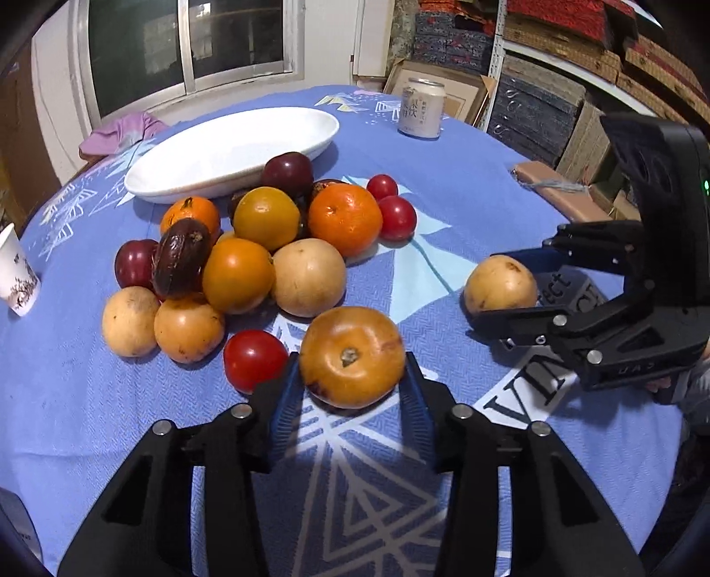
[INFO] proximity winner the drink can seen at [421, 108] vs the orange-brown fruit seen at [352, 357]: The orange-brown fruit.
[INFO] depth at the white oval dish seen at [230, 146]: 30 centimetres.
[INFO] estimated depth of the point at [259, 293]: 13 centimetres.
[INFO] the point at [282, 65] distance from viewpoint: 106 centimetres.
